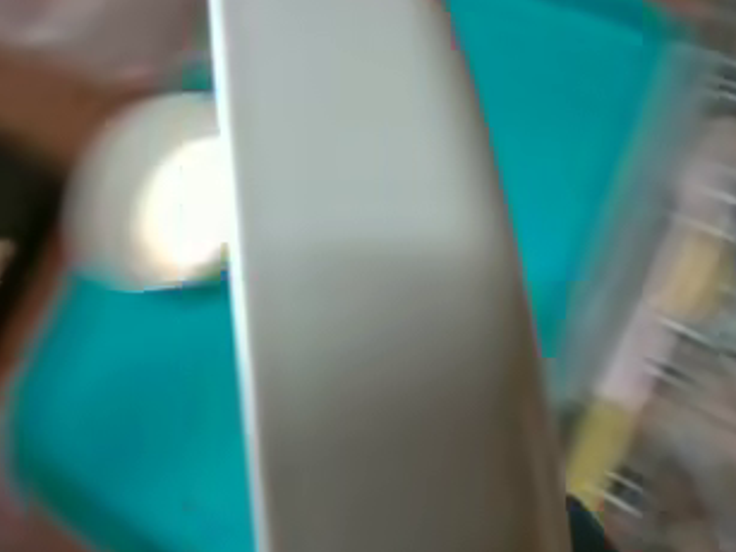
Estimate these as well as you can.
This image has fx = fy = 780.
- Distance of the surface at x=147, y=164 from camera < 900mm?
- Yep.
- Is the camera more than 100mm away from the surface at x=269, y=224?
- Nope.
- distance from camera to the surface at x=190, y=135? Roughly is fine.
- Roughly 506mm.
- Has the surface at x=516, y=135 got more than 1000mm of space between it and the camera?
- Nope.
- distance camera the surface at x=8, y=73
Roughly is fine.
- Roughly 620mm.
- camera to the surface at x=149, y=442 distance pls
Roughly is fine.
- Roughly 495mm.
